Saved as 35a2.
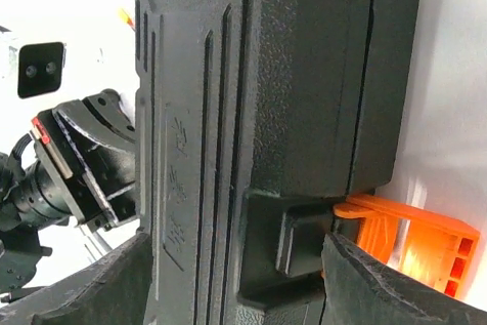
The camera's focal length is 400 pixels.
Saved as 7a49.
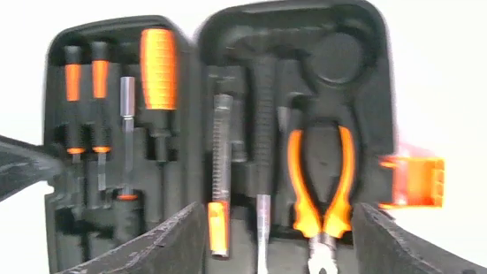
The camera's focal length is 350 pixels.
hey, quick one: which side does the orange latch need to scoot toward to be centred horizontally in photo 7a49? Left
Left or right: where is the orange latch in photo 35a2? Right
